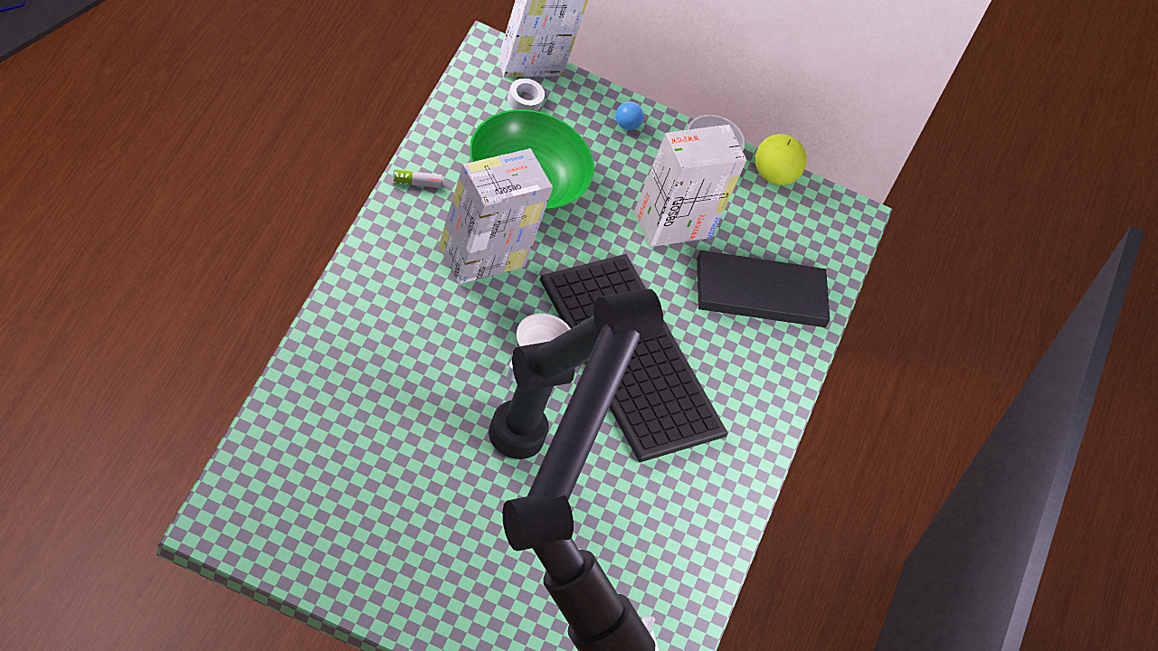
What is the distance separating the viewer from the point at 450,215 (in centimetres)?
308.2

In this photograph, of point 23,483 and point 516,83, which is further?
point 23,483

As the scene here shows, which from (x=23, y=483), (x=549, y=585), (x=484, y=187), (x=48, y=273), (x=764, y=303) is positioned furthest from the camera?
(x=48, y=273)

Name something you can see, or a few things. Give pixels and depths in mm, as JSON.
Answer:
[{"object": "keyboard", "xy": [655, 372], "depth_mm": 3079}, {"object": "battery", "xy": [417, 178], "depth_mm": 3178}]

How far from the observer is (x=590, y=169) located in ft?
10.572

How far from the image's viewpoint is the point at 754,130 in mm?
3840

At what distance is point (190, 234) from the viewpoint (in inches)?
158.45

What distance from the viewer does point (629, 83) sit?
3865 millimetres

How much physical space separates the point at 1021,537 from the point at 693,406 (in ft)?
1.471

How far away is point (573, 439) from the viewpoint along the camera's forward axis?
2.532 metres

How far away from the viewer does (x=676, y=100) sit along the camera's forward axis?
3.854 metres

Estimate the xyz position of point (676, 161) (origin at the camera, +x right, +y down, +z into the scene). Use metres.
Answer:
(0.127, -0.215, 3.103)

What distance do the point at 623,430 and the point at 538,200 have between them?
1.032 feet

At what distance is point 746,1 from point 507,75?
49.2 centimetres

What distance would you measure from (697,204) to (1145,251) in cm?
163.2

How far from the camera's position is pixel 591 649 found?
256.3 centimetres

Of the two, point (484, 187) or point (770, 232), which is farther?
point (770, 232)

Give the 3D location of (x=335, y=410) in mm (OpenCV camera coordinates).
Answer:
(-304, 105, 2951)
